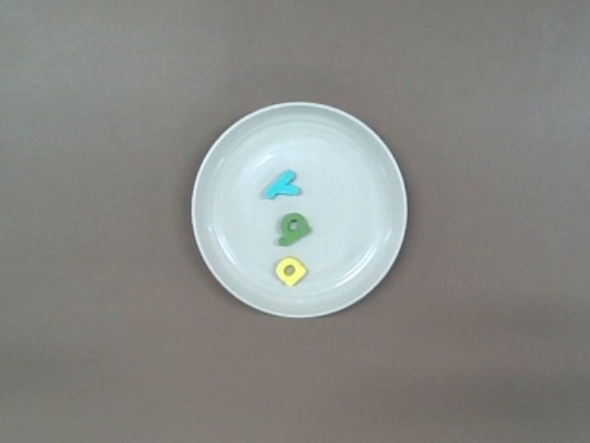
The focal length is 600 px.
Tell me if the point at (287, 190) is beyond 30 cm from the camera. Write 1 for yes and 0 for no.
1

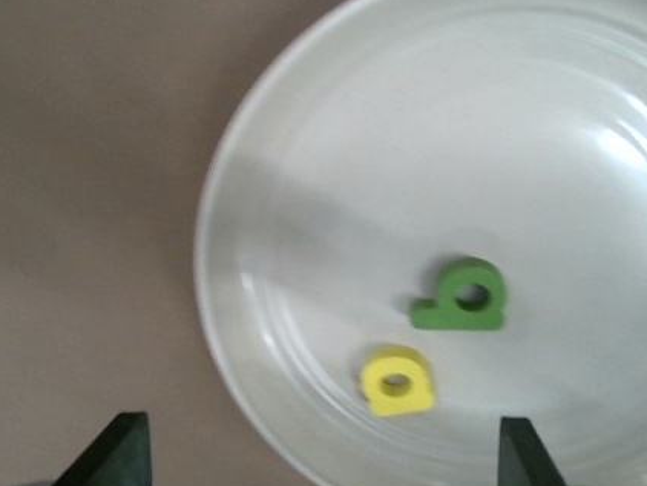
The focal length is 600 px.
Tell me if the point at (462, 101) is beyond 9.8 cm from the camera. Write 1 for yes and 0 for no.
1

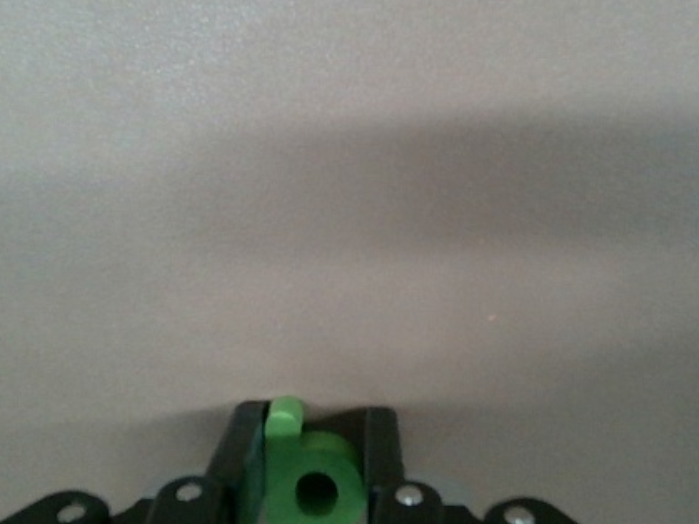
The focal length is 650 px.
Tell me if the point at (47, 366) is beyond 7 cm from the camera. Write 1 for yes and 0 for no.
1

